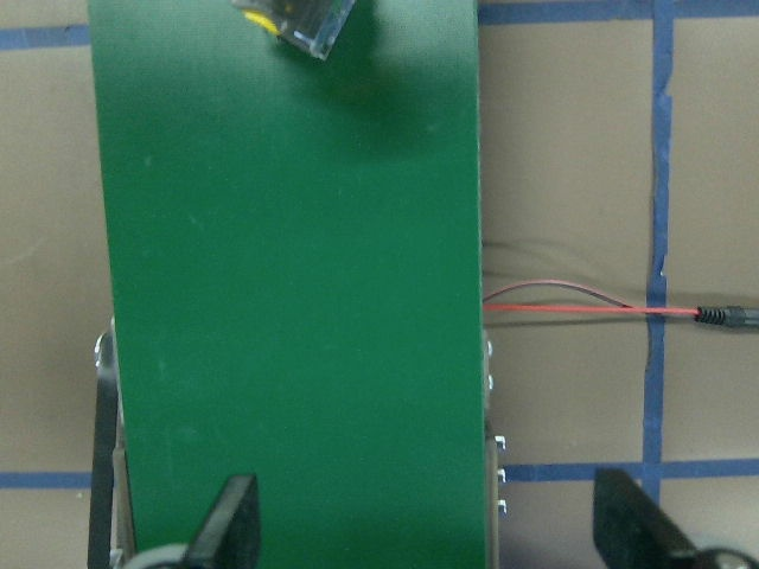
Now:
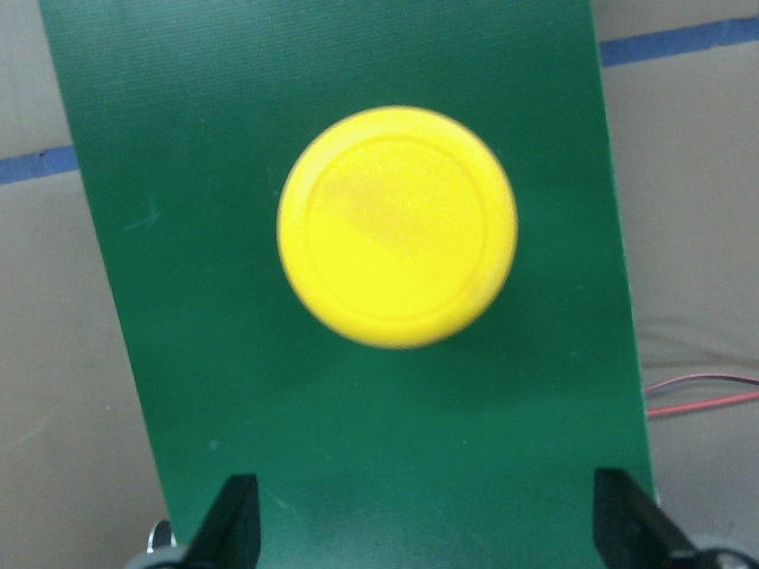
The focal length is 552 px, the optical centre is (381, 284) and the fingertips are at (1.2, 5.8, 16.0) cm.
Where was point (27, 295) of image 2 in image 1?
[37, 141]
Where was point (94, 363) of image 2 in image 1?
[79, 205]
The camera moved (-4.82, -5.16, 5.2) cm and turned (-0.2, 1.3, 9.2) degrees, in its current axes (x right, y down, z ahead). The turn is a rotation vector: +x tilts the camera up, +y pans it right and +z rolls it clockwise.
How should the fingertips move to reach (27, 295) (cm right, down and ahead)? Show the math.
In image 1: (37, 141)
Lens distortion: small
Without the rotation = (37, 141) rotated by (0.2, -1.3, -9.2) degrees = (0, 196)
Shift in y = 196 - 295 = -99 px
Pixels from centre = 196 - 284 = -88 px
Depth = (focal length · move down - pixels from centre · move ahead) / shift = (552 · (-5.16) - (-88) · 5.2) / (-99) = (-2848.32 - (-457.6)) / (-99) = -2390.72 / (-99) = 24.1 cm
Right of the camera = (x - centre x) · depth / focal length = (27 - 381) · 24.1 / 552 = -15.5 cm
Down from the camera = (y - centre y) · depth / focal length = (295 - 284) · 24.1 / 552 = 0.5 cm
Offset = (right, down, depth) - fingertips = (-15.5, 0.5, 24.1) - (1.2, 5.8, 16.0) = (-16.7, -5.3, 8.1) cm
Would the fingertips close on that exact spot? no
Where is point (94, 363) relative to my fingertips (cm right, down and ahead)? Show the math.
In image 1: (79, 205)
Lens distortion: small
Without the rotation = (79, 205) rotated by (0.2, -1.3, -9.2) degrees = (53, 253)
Shift in y = 253 - 363 = -110 px
Pixels from centre = 253 - 284 = -31 px
Depth = (focal length · move down - pixels from centre · move ahead) / shift = (552 · (-5.16) - (-31) · 5.2) / (-110) = (-2848.32 - (-161.2)) / (-110) = -2687.12 / (-110) = 24.4 cm
Right of the camera = (x - centre x) · depth / focal length = (94 - 381) · 24.4 / 552 = -12.7 cm
Down from the camera = (y - centre y) · depth / focal length = (363 - 284) · 24.4 / 552 = 3.5 cm
Offset = (right, down, depth) - fingertips = (-12.7, 3.5, 24.4) - (1.2, 5.8, 16.0) = (-13.9, -2.3, 8.4) cm
Would the fingertips close on that exact spot? no
